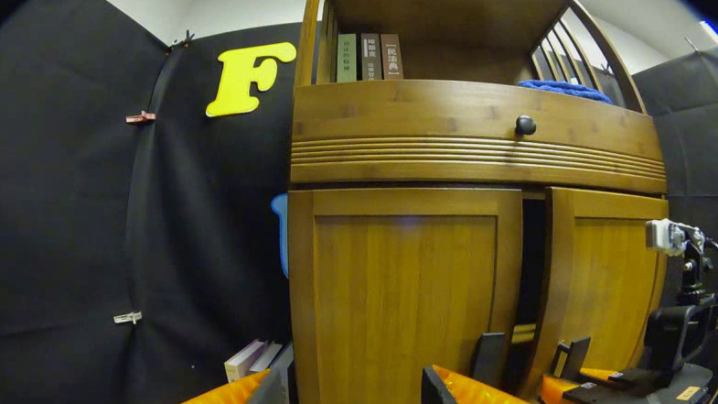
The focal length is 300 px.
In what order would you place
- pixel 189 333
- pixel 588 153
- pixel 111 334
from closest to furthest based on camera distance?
pixel 588 153 < pixel 111 334 < pixel 189 333

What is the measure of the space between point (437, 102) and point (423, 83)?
0.04 m

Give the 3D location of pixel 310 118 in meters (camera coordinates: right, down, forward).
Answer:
(-0.060, -0.121, 0.354)

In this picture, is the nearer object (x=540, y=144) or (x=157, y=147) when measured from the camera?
(x=540, y=144)

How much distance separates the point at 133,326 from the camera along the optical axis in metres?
0.64

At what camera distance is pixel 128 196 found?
71.4cm

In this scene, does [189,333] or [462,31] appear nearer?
[462,31]

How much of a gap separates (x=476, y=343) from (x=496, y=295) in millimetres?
70

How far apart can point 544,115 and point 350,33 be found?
643mm

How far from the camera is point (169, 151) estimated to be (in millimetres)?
794

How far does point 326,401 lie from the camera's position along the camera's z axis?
12.64 inches

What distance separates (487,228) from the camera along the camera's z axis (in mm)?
318

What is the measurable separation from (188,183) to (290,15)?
32.77 inches

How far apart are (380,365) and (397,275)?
0.14 m

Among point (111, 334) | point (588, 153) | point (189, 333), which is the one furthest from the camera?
point (189, 333)

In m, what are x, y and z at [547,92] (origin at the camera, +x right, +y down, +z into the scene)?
(0.253, -0.177, 0.312)

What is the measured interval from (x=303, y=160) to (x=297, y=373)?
31.7 cm

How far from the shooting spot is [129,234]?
2.296 ft

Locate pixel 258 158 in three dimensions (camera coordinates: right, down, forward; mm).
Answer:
(-285, -145, 797)

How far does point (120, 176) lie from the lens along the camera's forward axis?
2.236 feet

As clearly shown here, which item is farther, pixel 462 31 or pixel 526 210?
pixel 462 31

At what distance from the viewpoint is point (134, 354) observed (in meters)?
0.61

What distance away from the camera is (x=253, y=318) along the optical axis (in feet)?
2.44
